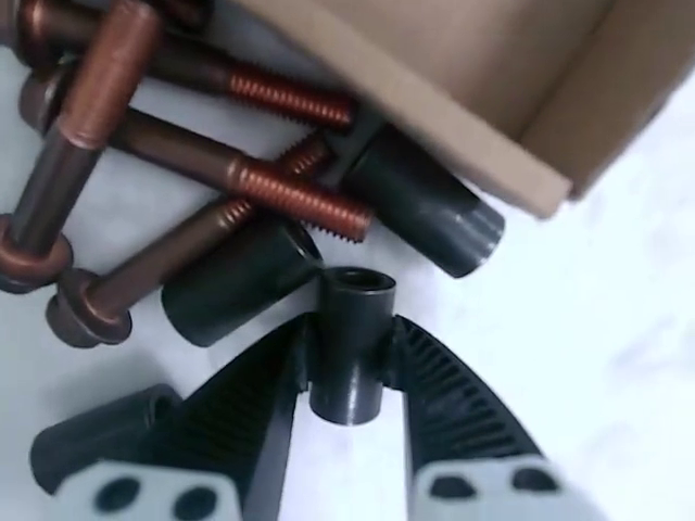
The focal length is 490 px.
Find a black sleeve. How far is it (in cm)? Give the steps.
Location: (350, 359)
Edge pixels: (343, 425), (360, 267)
Span in pixels = √((360 − 343)² + (425 − 267)²) = 159 px
Real span ≈ 3.8 cm
Distance from the camera = focal length × real span / span in pixels = 490 × 3.8 / 159 = 11.7 cm
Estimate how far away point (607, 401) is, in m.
0.14
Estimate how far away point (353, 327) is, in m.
0.11
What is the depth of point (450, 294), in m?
0.13
